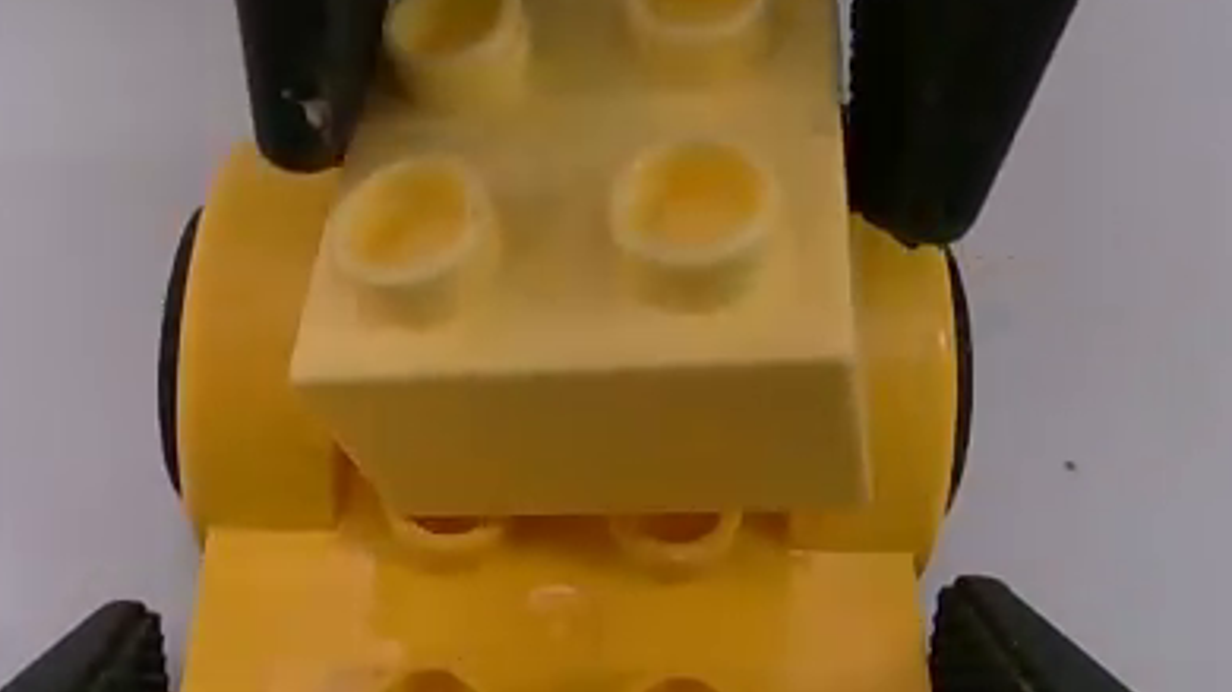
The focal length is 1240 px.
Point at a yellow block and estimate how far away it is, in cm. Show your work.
Location: (582, 292)
Edge pixels: (324, 243), (844, 209)
Size in the image = sqrt((844 - 324)**2 + (243 - 209)**2) = 521 px
Actual size ~ 3.0 cm
Depth = focal length * actual size / size in the image = 1240 * 3.0 / 521 = 7.1 cm
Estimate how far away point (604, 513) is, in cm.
8.9
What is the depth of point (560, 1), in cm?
8.4
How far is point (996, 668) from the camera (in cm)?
8.0
